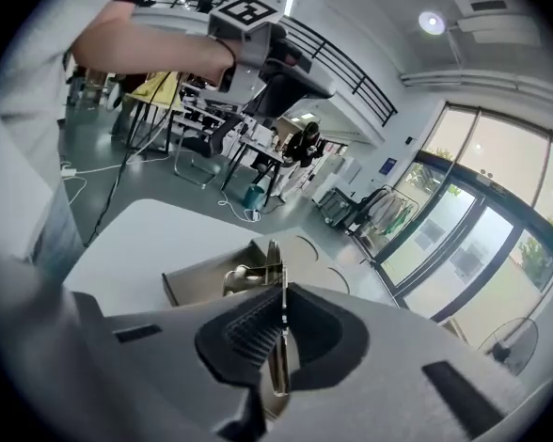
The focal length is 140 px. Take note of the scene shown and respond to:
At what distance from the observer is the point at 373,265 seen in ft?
8.225

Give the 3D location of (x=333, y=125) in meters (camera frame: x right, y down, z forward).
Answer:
(2.046, -3.484, 4.304)

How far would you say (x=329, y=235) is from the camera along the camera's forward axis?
2.652 metres

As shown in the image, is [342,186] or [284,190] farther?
[342,186]

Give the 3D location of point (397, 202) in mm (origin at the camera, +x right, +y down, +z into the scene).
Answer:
(2248, -325, 2114)

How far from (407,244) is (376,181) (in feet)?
5.095

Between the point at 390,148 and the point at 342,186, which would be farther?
the point at 342,186

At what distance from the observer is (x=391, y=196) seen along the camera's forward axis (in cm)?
217.2

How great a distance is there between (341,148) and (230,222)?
5.277 m

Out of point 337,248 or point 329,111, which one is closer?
point 337,248

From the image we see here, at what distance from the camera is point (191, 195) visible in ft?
4.796

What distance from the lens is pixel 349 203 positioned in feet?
9.621

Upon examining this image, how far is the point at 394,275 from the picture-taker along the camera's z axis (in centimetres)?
208.1

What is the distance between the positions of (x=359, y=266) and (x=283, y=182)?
2.062 m

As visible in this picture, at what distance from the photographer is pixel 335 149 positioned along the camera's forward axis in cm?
514.5

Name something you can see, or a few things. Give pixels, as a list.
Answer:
- open brown container (195, 281)
- white worktop (138, 230)
- small metal implement (271, 259)

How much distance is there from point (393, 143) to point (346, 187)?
1.695m

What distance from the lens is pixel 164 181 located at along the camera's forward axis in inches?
53.24
